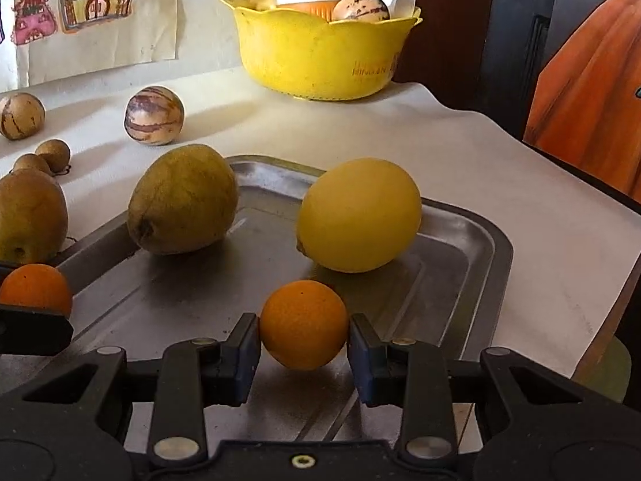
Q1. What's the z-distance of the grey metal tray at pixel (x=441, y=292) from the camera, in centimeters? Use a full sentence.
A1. The depth of the grey metal tray at pixel (x=441, y=292) is 20.3 centimeters.

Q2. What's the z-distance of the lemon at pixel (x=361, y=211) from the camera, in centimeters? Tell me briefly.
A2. The depth of the lemon at pixel (x=361, y=211) is 18.7 centimeters.

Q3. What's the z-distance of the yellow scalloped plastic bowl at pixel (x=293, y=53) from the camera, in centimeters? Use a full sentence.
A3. The depth of the yellow scalloped plastic bowl at pixel (x=293, y=53) is 37.7 centimeters.

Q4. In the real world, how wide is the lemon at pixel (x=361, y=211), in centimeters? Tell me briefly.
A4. Measured across, the lemon at pixel (x=361, y=211) comes to 5.8 centimeters.

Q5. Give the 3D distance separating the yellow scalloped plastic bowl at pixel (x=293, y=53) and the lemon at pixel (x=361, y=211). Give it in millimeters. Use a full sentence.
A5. The 3D distance between the yellow scalloped plastic bowl at pixel (x=293, y=53) and the lemon at pixel (x=361, y=211) comes to 244 millimeters.

